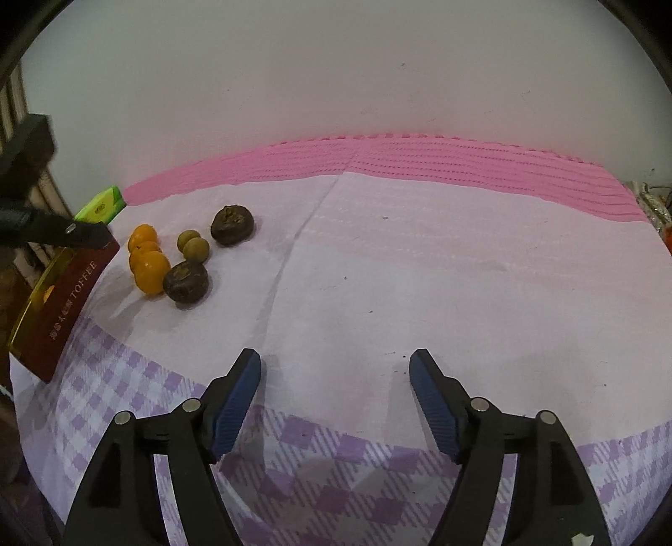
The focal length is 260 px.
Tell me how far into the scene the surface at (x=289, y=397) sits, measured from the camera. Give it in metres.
Roughly 0.121 metres.

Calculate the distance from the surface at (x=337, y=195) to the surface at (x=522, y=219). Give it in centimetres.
Roughly 17.7 centimetres.

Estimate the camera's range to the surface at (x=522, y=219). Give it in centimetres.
Roughly 18.3 centimetres.

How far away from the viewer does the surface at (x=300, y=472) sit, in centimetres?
Roughly 9.5 centimetres.

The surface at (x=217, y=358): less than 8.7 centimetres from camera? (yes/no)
No.

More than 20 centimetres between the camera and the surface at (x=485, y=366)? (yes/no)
No.

